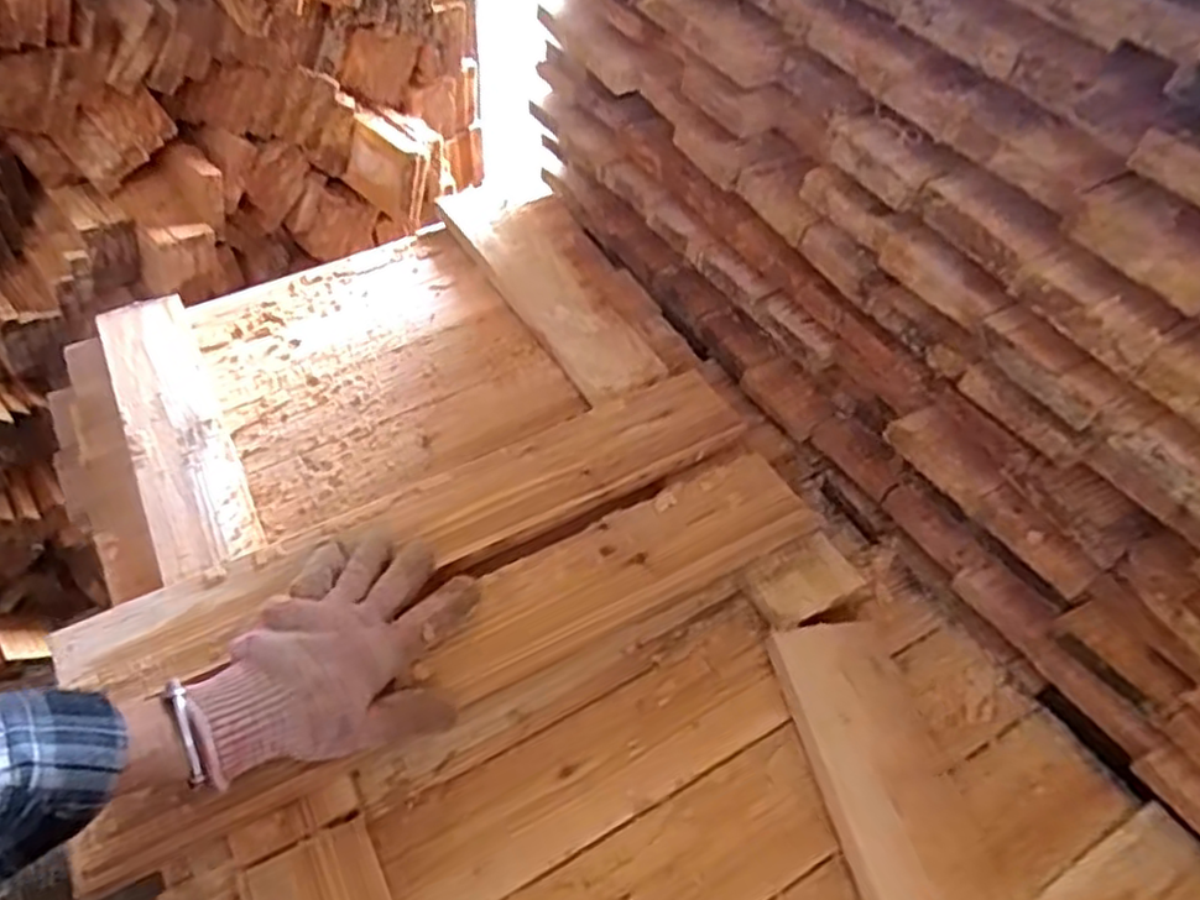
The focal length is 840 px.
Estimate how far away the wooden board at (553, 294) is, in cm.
77.3
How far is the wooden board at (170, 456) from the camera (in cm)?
66.6
